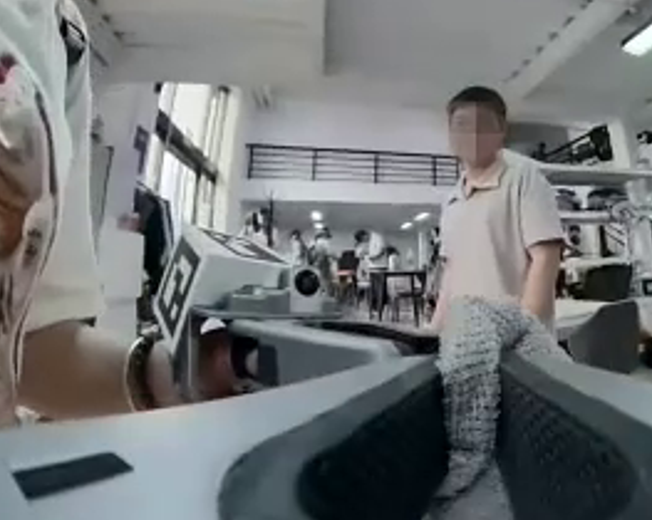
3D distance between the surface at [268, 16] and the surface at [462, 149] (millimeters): 2423
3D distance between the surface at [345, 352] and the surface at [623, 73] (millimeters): 4196
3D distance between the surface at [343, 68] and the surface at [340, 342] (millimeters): 3528
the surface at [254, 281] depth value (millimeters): 259
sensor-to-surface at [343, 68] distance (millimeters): 3216
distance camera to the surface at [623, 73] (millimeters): 2585
